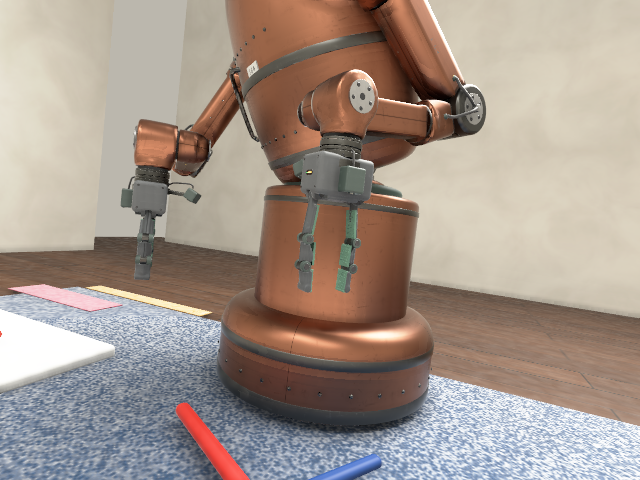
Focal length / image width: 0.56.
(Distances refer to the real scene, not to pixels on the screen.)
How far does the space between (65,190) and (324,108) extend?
2.628 metres

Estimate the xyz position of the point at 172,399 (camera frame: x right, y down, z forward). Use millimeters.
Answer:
(-297, 321, 747)

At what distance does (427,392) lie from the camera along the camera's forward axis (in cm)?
84.3

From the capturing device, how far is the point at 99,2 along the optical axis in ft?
8.419

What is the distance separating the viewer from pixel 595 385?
1.120 meters

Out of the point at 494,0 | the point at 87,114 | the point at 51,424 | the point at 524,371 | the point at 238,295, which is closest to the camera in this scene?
the point at 51,424

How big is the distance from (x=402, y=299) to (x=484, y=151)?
2.392 m

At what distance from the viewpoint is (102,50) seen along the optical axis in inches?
103.46

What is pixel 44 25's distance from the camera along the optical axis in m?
2.271

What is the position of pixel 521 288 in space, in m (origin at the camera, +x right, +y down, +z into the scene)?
(1.483, 0.357, 2.727)

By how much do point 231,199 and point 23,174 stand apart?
168.5 cm

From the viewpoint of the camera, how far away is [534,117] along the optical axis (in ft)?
8.834

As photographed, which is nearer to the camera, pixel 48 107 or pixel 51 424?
pixel 51 424

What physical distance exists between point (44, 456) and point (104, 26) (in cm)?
298.2

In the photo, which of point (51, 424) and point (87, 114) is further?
point (87, 114)

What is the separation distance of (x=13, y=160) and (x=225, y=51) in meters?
2.222

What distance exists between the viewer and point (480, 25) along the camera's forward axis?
2824mm

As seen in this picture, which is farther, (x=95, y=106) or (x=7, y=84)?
(x=95, y=106)

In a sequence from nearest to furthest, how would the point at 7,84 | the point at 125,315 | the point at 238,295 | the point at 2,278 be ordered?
the point at 238,295 → the point at 125,315 → the point at 2,278 → the point at 7,84

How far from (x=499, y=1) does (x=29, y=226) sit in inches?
142.79

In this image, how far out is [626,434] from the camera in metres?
0.817

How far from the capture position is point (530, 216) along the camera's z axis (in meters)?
2.704

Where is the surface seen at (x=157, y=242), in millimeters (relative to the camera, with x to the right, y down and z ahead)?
(-1660, 26, 3785)
